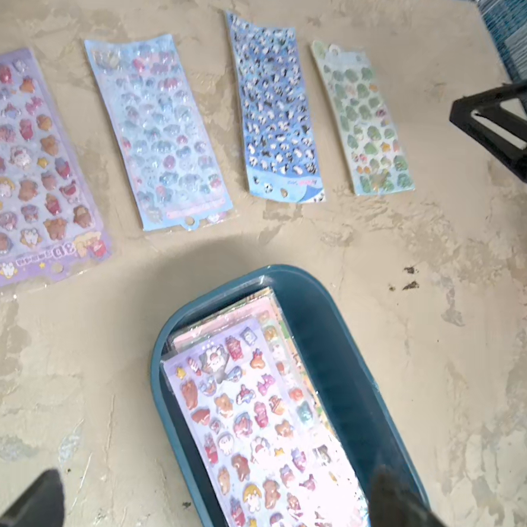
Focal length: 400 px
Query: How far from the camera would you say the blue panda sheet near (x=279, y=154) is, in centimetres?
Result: 43.6 cm
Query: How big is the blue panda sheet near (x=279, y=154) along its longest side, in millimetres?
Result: 214 mm
